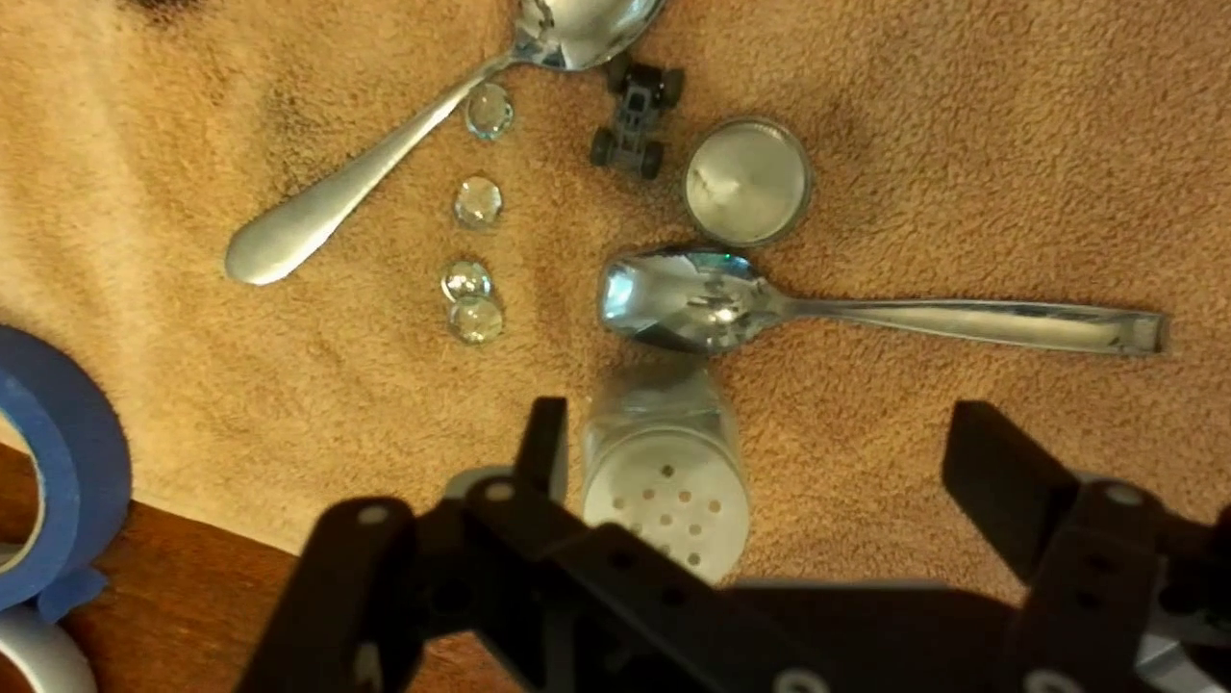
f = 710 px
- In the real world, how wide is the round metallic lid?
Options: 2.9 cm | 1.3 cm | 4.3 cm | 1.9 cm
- 4.3 cm
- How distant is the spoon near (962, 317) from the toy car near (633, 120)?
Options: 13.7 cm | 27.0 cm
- 13.7 cm
